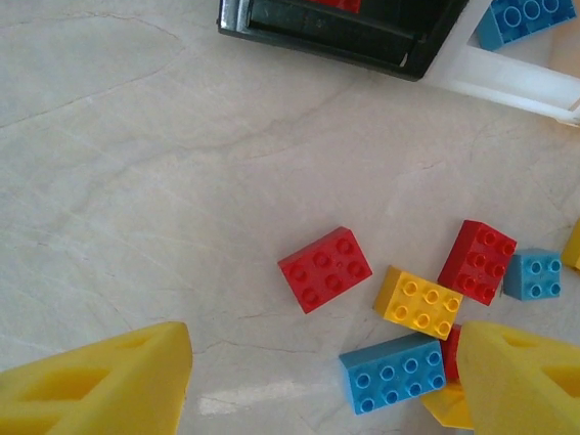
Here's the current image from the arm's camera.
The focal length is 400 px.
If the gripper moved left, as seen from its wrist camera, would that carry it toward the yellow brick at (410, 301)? no
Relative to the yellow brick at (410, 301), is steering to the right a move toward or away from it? toward
